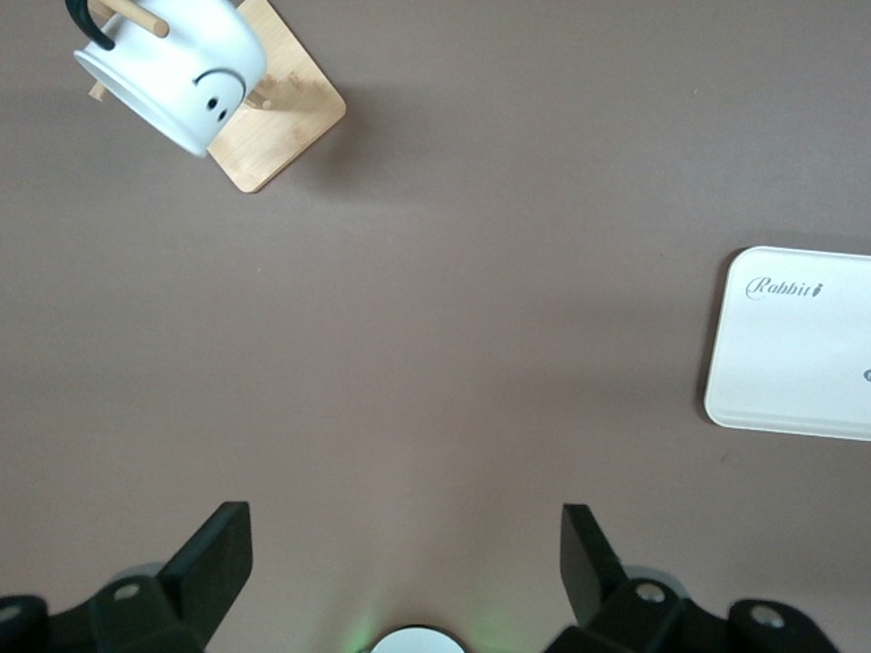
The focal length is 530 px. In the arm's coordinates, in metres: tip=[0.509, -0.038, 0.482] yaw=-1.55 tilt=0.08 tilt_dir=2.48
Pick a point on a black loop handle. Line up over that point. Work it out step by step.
Black loop handle: pixel (98, 34)
Spot straight below the gripper: (450, 324)
Gap right in the picture ≈ -0.197 m
Gap up in the picture ≈ 0.217 m
Picture right, in the arm's axes = (cos(yaw), sin(yaw)) = (cos(-1.55), sin(-1.55)) = (0.021, -1.000)
Picture up, in the arm's axes = (-sin(yaw), cos(yaw)) = (1.000, 0.021)
Move = gap right * picture right + gap up * picture up = -0.197 * (0.021, -1.000) + 0.217 * (1.000, 0.021) = (0.213, 0.202) m
Target = tip + move = (0.509, -0.038) + (0.213, 0.202) = (0.722, 0.164) m
Distance to move = sqrt(0.213^2 + 0.202^2) = 0.294 m
Lined up before the move (within 0.02 m)? 0.294 >= 0.02, so no
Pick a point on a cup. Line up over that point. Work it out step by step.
Cup: pixel (185, 80)
Spot straight below the gripper: (450, 324)
Gap right in the picture ≈ -0.155 m
Gap up in the picture ≈ 0.196 m
Picture right, in the arm's axes = (cos(yaw), sin(yaw)) = (cos(-1.55), sin(-1.55)) = (0.021, -1.000)
Picture up, in the arm's axes = (-sin(yaw), cos(yaw)) = (1.000, 0.021)
Move = gap right * picture right + gap up * picture up = -0.155 * (0.021, -1.000) + 0.196 * (1.000, 0.021) = (0.193, 0.159) m
Target = tip + move = (0.509, -0.038) + (0.193, 0.159) = (0.702, 0.121) m
Distance to move = sqrt(0.193^2 + 0.159^2) = 0.250 m
Lined up before the move (within 0.02 m)? 0.250 >= 0.02, so no
